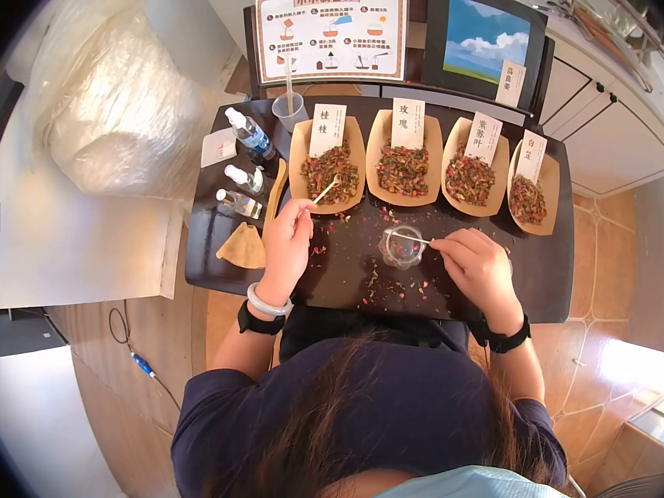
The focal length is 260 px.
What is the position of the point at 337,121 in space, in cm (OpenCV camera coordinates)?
(0.7, -21.8, 39.7)

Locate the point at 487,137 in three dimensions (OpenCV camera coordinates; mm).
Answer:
(273, -203, 361)

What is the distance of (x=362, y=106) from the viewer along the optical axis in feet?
1.393

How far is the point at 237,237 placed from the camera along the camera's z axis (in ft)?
1.412

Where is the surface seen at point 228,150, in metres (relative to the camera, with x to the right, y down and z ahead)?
(-0.210, -0.196, 0.454)

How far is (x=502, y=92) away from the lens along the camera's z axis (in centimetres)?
35.7

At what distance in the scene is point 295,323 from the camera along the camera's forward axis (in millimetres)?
458

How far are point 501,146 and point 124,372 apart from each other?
2143mm

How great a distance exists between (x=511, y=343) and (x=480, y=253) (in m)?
0.139

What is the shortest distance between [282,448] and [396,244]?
1.082 ft

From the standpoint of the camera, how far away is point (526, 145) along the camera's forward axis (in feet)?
1.108

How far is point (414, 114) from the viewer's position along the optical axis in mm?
379

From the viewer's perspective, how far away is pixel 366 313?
39.9 centimetres

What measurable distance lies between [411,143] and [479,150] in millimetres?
127

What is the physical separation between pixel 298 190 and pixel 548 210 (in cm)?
46.5

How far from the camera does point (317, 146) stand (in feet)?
1.385

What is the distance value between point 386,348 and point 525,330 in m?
0.200

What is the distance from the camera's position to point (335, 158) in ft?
1.360
